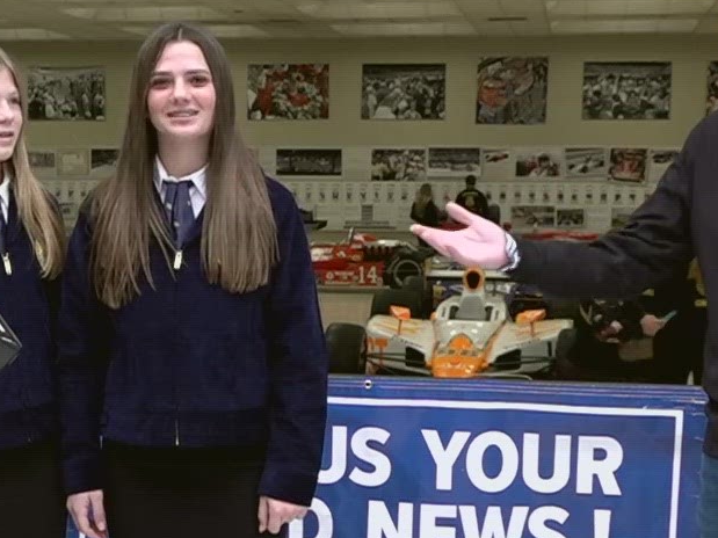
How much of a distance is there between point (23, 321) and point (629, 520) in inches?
61.2

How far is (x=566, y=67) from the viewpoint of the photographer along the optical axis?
3088cm

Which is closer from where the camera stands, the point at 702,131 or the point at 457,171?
the point at 702,131

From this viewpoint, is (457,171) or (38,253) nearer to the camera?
(38,253)

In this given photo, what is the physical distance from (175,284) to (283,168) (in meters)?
28.5

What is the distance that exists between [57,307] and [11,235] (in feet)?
0.61

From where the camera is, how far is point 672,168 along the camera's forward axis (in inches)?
132

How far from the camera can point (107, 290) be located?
10.3 feet

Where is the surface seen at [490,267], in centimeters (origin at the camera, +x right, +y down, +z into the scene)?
(24, 0, 302)

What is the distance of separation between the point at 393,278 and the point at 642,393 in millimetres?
13946

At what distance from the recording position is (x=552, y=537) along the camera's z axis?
3818 millimetres

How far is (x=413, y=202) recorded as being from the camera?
31.0 m

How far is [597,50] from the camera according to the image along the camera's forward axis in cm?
3074

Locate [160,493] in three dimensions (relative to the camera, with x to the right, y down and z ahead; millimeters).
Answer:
(-402, 455, 3174)

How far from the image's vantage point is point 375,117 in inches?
1241

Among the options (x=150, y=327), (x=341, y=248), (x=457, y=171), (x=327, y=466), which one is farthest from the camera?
(x=457, y=171)

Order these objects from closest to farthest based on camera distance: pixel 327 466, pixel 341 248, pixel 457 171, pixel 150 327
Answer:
pixel 150 327 → pixel 327 466 → pixel 341 248 → pixel 457 171

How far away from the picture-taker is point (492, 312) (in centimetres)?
1142

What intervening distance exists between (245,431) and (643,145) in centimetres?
2816

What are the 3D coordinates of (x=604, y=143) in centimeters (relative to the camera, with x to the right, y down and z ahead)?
(456, -232, 3072)

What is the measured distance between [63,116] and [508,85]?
887 cm

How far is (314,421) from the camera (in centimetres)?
317

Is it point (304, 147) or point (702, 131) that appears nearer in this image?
point (702, 131)
